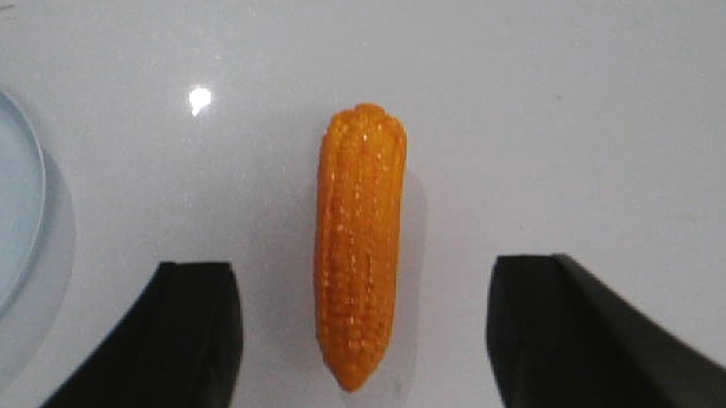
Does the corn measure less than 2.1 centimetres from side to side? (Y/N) N
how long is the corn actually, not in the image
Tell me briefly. Somewhere around 13.9 centimetres.
